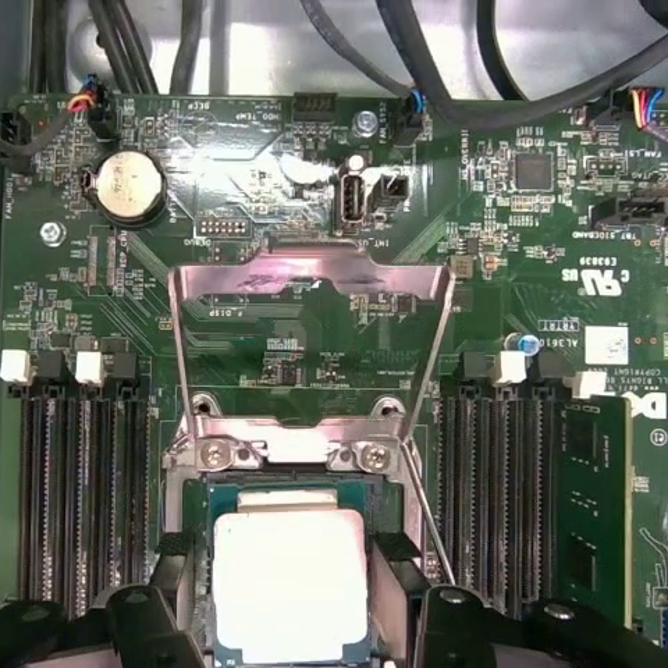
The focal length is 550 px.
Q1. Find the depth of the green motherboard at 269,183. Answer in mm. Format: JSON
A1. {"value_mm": 169}

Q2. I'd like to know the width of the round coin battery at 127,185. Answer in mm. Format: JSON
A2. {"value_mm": 22}

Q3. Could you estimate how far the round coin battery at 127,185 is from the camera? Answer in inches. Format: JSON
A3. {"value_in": 6.4}

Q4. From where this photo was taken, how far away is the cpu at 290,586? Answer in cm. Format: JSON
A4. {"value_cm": 14.8}

